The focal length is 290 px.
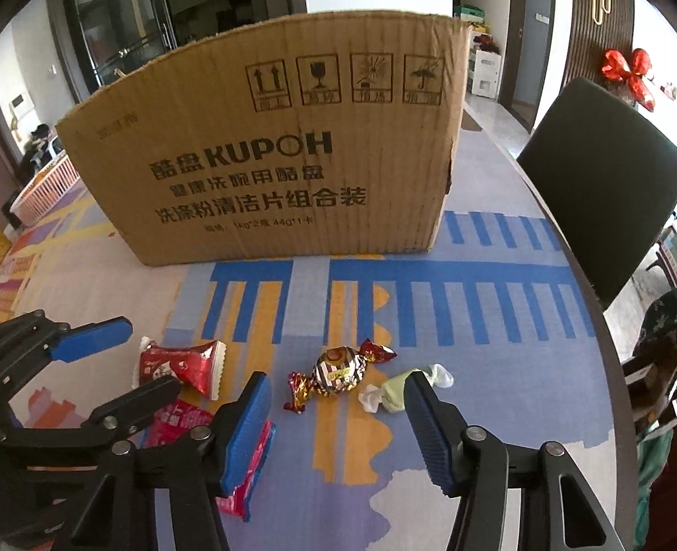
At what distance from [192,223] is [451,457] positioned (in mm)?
185

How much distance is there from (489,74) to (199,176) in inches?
141.59

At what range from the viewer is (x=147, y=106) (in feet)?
0.324

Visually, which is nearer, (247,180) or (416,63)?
(416,63)

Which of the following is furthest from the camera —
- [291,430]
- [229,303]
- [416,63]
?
[229,303]

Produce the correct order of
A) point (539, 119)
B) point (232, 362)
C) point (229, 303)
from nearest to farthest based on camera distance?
point (232, 362), point (229, 303), point (539, 119)

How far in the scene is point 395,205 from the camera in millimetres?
156

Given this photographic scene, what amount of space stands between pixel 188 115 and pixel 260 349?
0.438 ft

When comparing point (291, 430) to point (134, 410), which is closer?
point (134, 410)

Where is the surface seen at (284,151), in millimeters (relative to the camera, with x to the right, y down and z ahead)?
(-26, -61, 129)

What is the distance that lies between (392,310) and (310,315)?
49mm

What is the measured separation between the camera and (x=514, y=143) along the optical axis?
72.50 inches

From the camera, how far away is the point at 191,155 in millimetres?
127

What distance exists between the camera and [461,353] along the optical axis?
0.488 feet

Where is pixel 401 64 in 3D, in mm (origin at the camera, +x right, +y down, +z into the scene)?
(25, -86, 91)

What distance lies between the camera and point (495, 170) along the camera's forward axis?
0.260 metres

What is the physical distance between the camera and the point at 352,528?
9.7cm

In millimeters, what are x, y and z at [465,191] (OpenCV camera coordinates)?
(116, -78, 237)

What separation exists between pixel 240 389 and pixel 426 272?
0.449 ft

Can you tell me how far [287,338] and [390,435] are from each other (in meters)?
0.080

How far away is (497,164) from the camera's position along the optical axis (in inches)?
10.53

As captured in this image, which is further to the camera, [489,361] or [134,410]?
[489,361]

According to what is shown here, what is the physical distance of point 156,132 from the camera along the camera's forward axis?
0.366 feet
